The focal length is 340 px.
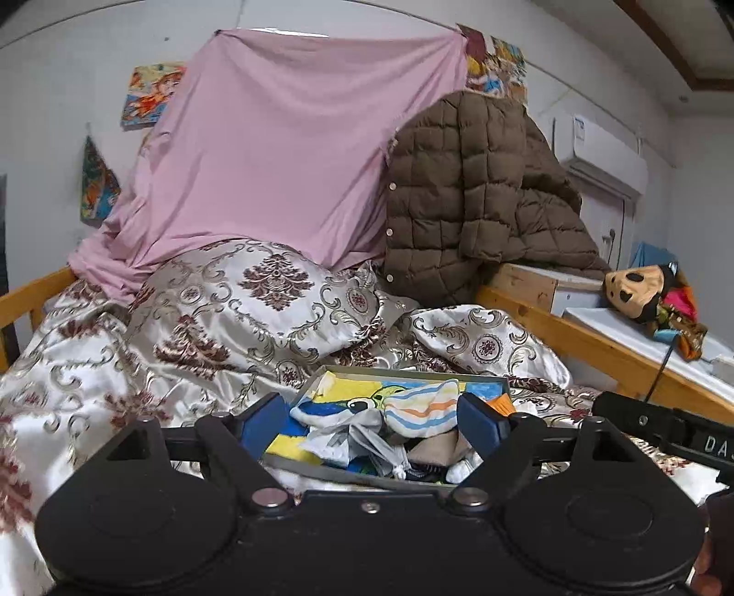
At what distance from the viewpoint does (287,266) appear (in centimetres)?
86.0

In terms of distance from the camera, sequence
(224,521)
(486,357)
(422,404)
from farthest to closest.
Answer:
(486,357) → (422,404) → (224,521)

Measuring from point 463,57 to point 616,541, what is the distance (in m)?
1.663

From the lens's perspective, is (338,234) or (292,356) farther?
(338,234)

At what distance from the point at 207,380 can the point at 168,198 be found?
2.129 ft

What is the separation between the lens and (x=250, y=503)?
0.187 ft

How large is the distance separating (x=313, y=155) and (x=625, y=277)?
1.030 metres

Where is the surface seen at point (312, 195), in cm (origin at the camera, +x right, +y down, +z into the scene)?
(-20.6, -42.4, 113.2)

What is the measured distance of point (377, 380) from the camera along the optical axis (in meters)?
0.669

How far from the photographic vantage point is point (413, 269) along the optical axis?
0.961 meters

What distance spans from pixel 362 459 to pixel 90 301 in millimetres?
764

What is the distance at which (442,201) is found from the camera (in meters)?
0.902

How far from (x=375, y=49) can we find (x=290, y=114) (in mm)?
443

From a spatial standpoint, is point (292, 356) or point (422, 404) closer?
point (422, 404)

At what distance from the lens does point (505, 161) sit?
776mm

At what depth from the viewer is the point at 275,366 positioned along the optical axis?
702 millimetres

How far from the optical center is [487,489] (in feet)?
0.208

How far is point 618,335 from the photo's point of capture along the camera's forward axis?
1.691 ft

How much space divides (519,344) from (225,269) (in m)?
0.706

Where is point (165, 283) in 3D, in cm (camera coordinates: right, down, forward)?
(-52.1, -8.5, 75.6)

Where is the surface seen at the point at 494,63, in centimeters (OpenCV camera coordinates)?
(57.2, -118.6, 120.6)

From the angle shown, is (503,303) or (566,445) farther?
(503,303)

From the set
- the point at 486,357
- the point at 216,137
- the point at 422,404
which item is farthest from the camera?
the point at 216,137
